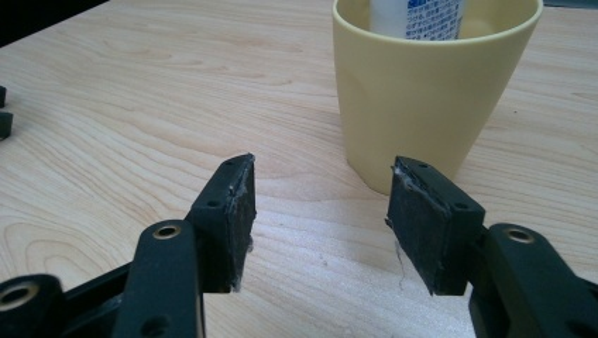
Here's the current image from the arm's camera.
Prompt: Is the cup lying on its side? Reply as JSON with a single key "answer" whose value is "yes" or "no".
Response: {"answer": "no"}

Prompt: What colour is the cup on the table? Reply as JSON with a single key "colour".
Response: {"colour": "yellow"}

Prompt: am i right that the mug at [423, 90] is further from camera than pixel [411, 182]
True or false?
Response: true

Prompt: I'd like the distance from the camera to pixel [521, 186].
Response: 182 millimeters

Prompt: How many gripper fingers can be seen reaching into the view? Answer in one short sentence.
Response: There are two gripper fingers in view.

